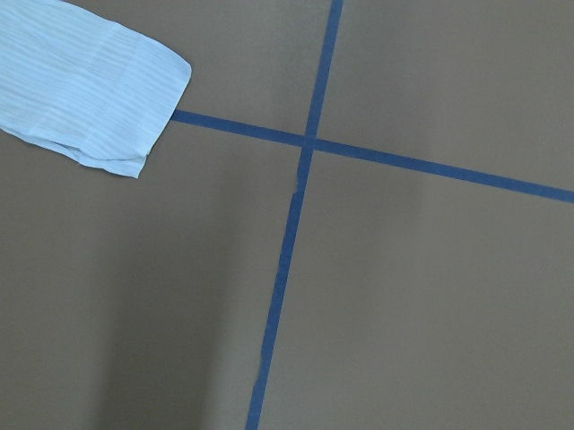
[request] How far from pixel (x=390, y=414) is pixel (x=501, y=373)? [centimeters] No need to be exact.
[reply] 10
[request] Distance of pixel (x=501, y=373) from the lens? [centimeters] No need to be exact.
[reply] 35
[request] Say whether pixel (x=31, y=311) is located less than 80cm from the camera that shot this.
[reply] yes
